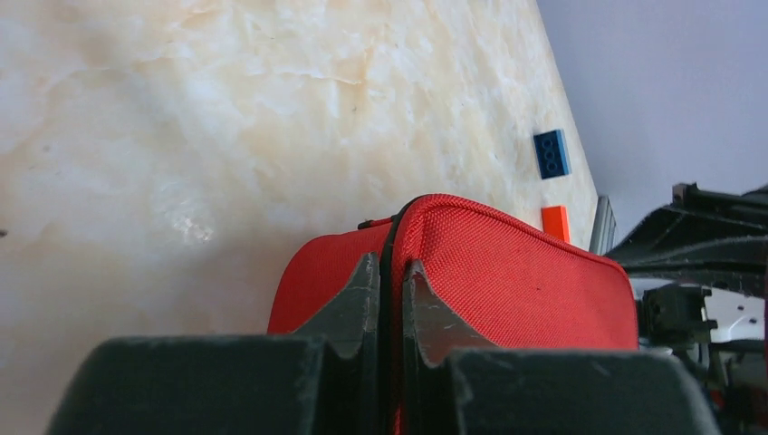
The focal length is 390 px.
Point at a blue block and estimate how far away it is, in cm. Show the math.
Pixel: (552, 153)
Endpoints: (547, 132), (556, 177)
Size in the image = √((556 - 547)² + (177 - 132)²) = 46 px
True size ≈ 6.4 cm
Depth = focal length · true size / size in the image = 390 · 6.4 / 46 = 54.3 cm
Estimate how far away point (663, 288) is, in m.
0.595
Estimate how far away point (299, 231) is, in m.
0.218
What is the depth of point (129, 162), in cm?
15.7
